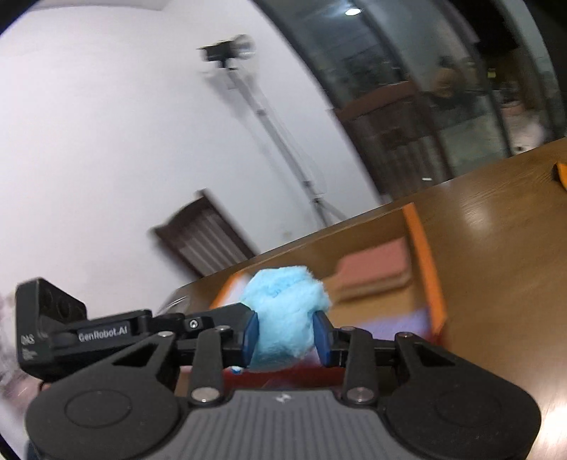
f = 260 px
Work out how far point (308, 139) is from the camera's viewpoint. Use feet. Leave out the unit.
5.5
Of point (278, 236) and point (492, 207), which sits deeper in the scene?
point (278, 236)
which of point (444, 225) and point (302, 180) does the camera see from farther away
point (302, 180)
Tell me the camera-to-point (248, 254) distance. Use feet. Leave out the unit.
4.1
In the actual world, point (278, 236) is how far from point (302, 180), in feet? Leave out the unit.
1.7
